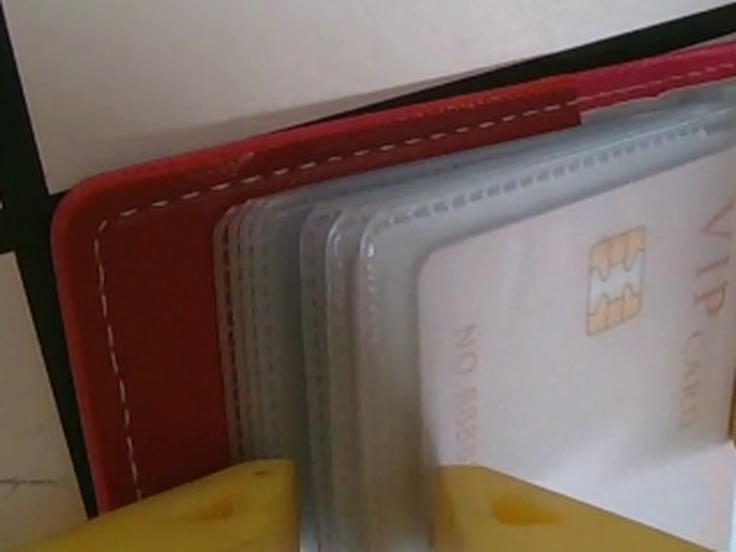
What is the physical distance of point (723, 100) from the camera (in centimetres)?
10.9

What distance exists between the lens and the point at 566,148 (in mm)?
95

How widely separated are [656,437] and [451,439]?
0.034 m

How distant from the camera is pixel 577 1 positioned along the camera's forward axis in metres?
0.100

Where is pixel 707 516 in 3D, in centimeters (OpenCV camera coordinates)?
(4.7, 3.3, 13.1)

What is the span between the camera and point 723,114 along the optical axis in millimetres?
106

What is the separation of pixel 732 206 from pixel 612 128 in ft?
0.068

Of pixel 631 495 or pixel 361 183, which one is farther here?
pixel 631 495

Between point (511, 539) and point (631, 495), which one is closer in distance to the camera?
point (511, 539)

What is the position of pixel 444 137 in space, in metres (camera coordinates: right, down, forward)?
(0.008, -0.014, 0.091)

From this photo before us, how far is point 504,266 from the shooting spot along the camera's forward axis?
0.092 meters

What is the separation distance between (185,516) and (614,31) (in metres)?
0.070

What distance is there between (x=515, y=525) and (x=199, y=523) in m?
0.027

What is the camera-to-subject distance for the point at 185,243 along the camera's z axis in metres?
0.081

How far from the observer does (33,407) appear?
84mm

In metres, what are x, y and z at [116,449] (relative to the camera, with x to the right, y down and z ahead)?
(-0.023, 0.016, 0.085)

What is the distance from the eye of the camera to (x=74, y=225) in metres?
0.075

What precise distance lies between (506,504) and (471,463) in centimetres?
1.6

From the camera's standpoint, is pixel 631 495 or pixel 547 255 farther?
pixel 631 495

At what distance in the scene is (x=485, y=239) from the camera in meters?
0.089

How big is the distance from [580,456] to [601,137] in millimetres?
38
